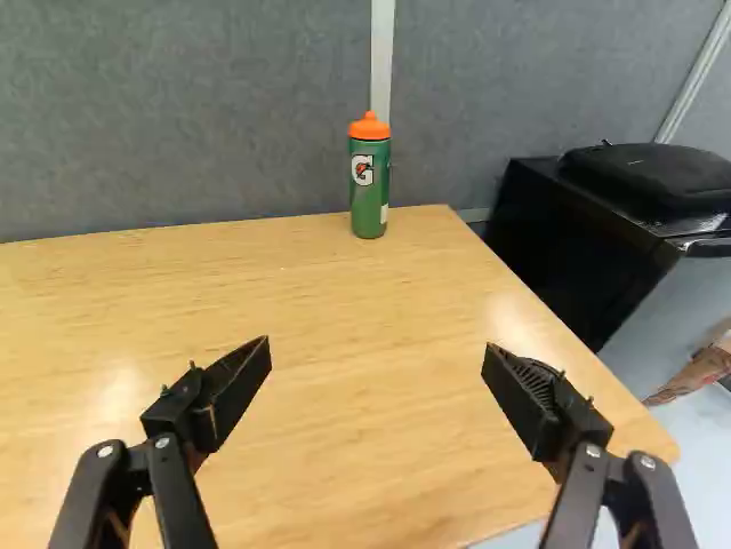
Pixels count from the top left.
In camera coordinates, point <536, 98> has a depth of 626 mm.
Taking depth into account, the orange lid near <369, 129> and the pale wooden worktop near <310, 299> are 293 mm apart.
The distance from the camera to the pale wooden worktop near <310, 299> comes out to 438 mm.
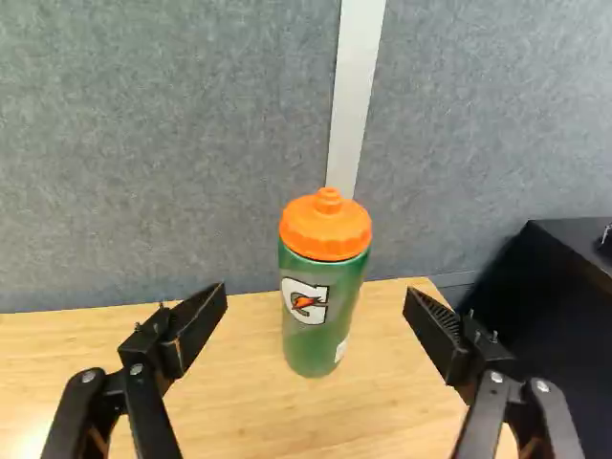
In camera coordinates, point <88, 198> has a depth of 262 mm.
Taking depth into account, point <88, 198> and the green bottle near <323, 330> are 307 mm apart.
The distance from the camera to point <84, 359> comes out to 268 mm.
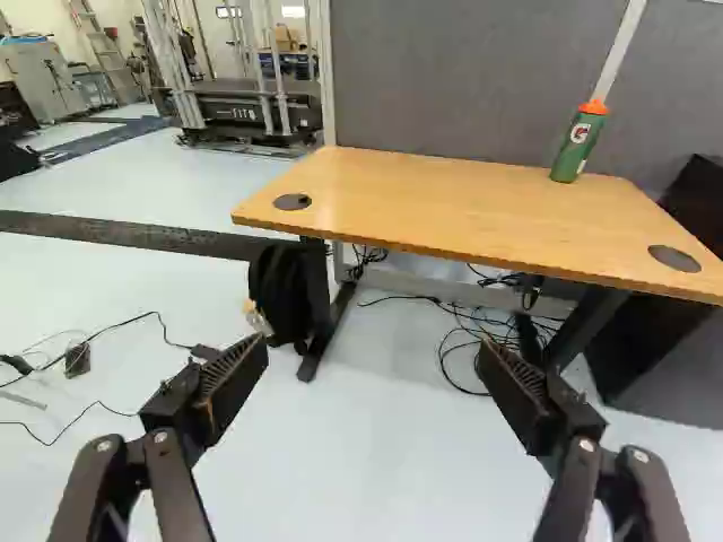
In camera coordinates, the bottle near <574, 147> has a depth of 744 mm.
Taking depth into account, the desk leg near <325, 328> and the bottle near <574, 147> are 1037 mm apart.
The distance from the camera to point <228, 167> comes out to 2790 mm.
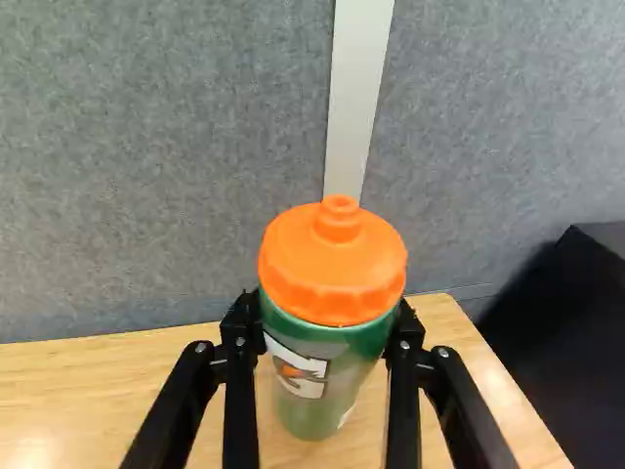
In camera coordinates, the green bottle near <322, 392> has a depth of 127 mm.
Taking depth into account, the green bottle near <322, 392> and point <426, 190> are 233 mm apart.
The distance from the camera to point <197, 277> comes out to 282 mm.
